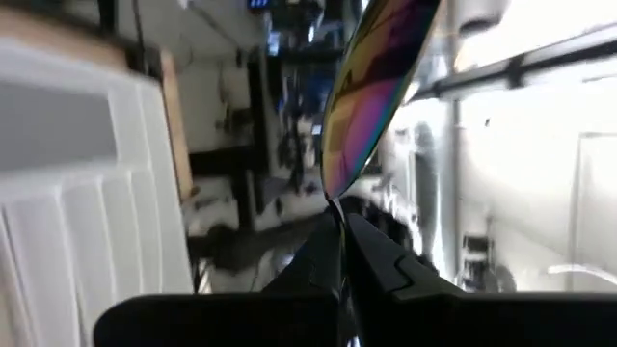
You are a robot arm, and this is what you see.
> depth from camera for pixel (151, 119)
0.498 m
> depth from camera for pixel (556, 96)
2.213 m
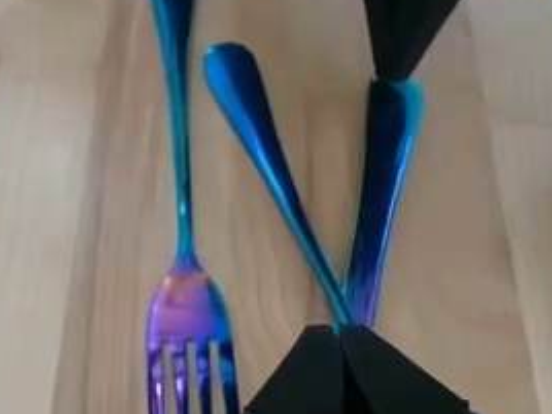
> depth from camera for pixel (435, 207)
0.225 m
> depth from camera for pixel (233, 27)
0.255 m
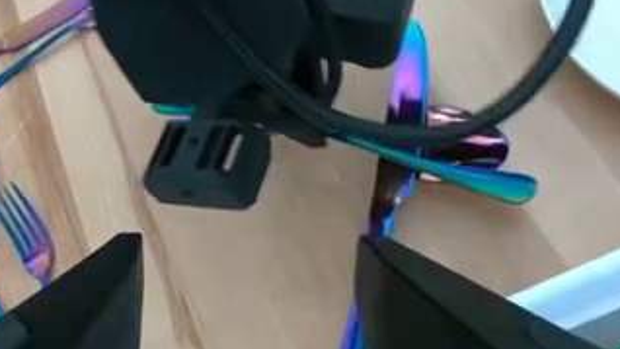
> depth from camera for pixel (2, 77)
0.460 m
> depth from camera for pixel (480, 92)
0.383 m
